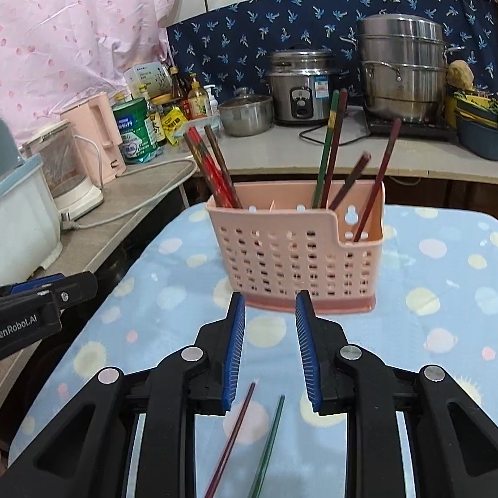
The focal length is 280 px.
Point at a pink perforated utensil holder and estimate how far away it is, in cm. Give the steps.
Pixel: (281, 248)
Opposite edges: (220, 248), (381, 246)
Apparent size = √((381 − 220)² + (248 − 246)²) = 161 px
Actual size ≈ 17.6 cm
Distance = focal length × actual size ÷ apparent size = 280 × 17.6 ÷ 161 = 30.6 cm
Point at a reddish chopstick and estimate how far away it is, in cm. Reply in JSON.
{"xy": [398, 122], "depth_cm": 25.7}
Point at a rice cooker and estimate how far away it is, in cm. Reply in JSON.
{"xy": [304, 76], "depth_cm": 75.5}
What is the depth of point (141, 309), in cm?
37.3
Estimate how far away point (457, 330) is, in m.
0.26
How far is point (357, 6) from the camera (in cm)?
75.0
